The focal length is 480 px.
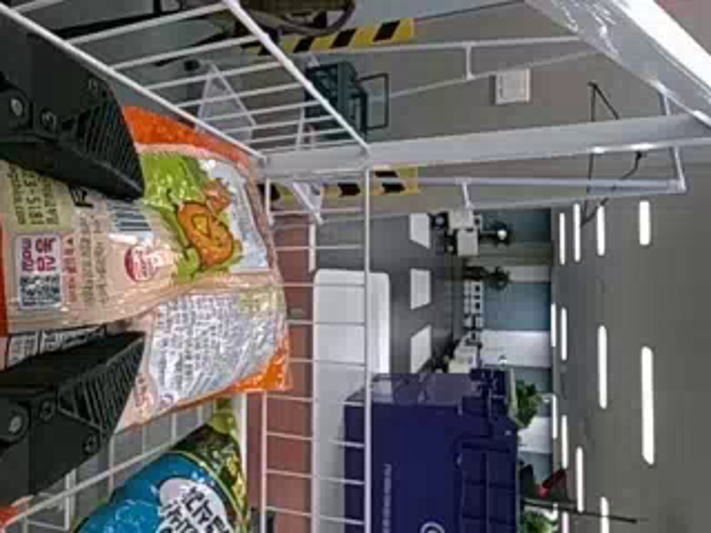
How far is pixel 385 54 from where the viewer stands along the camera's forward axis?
204.8cm

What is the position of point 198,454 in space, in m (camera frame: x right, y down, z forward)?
(-0.086, 0.103, 0.256)

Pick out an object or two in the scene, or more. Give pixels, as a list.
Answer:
- orange snack bag (183, 238)

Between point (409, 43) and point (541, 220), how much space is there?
7626 millimetres

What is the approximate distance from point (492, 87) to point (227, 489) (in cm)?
193.2

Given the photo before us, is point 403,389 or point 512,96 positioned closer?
point 403,389

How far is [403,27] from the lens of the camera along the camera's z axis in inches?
80.24

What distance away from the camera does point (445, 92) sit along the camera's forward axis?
6.422 feet

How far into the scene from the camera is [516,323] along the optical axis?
9307 mm

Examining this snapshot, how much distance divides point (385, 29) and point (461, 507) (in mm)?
1869

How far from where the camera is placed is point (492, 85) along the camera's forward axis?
1906 mm

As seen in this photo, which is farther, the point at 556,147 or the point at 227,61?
the point at 227,61

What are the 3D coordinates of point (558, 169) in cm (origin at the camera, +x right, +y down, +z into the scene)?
(74.9, -36.0, 185.7)

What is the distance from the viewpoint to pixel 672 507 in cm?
485.1

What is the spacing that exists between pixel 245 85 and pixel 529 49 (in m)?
1.192

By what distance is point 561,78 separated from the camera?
1.837 meters

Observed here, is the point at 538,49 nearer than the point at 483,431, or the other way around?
the point at 483,431

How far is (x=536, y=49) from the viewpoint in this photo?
1.864 m
